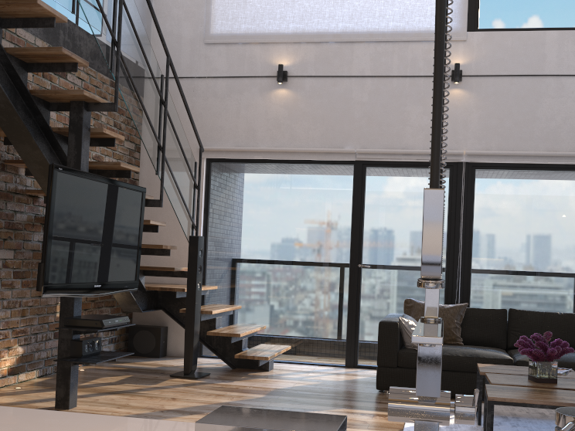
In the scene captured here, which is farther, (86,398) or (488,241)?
(488,241)

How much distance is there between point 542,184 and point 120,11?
4.07m

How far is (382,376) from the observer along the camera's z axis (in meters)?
5.33

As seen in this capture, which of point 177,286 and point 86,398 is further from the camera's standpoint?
point 177,286

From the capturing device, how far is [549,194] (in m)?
6.39

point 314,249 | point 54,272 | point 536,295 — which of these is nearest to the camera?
point 54,272

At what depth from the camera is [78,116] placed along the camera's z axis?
4.59 m

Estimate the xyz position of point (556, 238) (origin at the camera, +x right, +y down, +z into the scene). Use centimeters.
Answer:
(254, 21, 634)

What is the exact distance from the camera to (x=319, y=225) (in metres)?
6.85

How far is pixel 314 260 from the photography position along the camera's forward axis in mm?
6832

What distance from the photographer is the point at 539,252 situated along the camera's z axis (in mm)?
6366

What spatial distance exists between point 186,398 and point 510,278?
10.8 feet

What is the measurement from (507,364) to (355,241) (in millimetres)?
2105

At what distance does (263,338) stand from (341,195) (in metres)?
1.65

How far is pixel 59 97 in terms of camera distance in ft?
14.9

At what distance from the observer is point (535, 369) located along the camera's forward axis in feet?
13.2

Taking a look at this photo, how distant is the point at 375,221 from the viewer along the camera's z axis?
6740 millimetres

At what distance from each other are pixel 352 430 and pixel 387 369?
50.1 inches

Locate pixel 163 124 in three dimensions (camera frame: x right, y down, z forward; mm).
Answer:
(-945, -691, 5353)

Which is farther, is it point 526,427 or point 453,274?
point 453,274

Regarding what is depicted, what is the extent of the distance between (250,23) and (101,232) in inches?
133

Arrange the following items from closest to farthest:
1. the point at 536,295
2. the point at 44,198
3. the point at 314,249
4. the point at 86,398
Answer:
the point at 86,398 → the point at 44,198 → the point at 536,295 → the point at 314,249

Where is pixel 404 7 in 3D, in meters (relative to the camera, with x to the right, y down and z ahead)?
(1.14, -2.03, 6.74)
